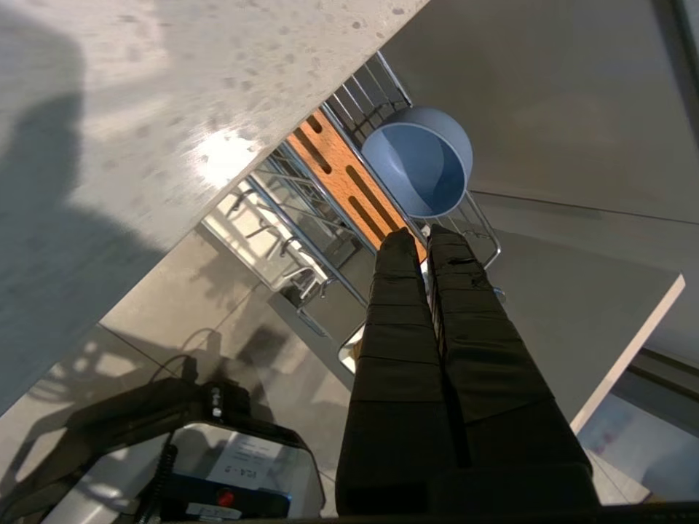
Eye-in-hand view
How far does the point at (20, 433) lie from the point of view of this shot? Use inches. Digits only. 37.5
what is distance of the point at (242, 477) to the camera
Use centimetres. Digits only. 84.0
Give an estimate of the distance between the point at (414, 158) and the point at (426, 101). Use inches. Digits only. 5.9
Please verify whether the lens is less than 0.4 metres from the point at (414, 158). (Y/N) N
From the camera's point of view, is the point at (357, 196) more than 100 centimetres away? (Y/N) N
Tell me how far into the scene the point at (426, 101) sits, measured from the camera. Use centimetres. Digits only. 63.7
